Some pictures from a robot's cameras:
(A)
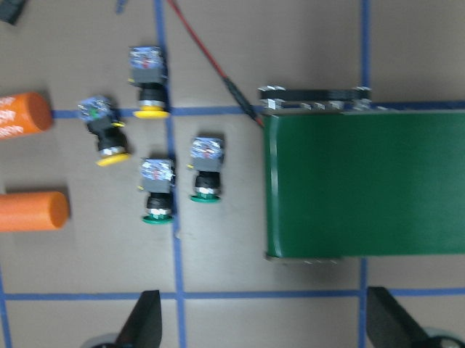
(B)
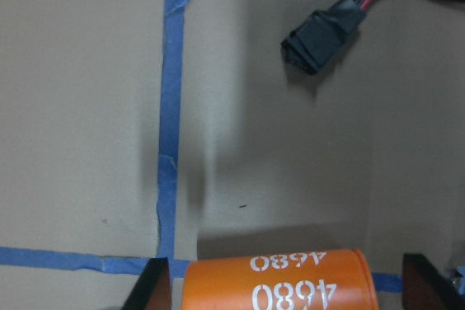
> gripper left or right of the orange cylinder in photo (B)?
left
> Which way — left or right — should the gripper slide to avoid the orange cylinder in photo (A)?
right
